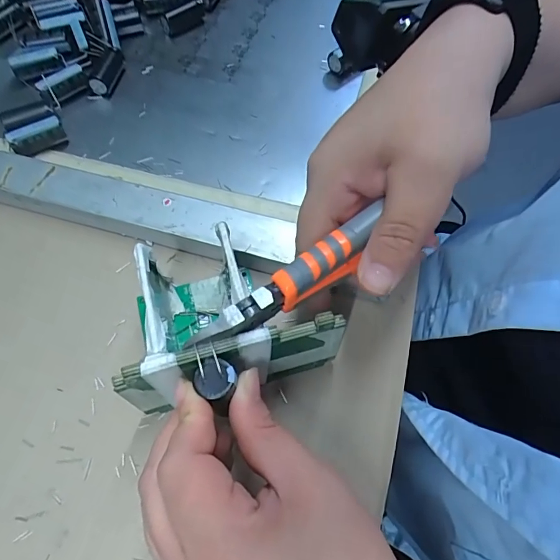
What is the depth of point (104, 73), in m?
0.34
